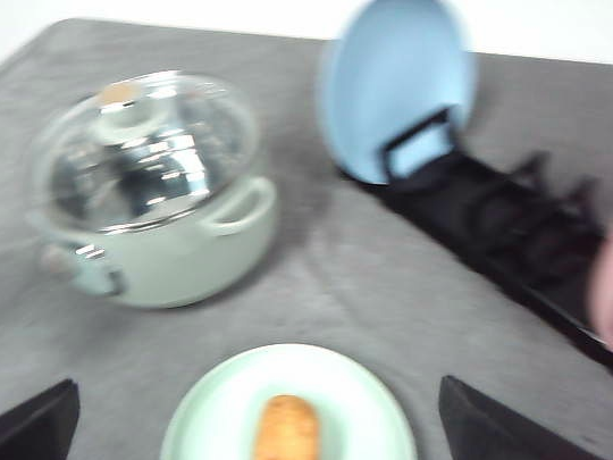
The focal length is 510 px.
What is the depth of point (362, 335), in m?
0.494
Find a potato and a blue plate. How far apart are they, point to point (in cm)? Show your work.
Potato: pixel (286, 445), depth ≈ 38.5 cm
Blue plate: pixel (400, 67), depth ≈ 56.3 cm
Difference across the image ≈ 37.7 cm
Depth difference = 56.3 - 38.5 = 17.8 cm
Straight-line distance = √(difference across the image² + depth difference²) = √(37.7² + 17.8²) = 41.7 cm
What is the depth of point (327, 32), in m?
0.839
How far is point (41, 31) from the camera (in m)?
1.033
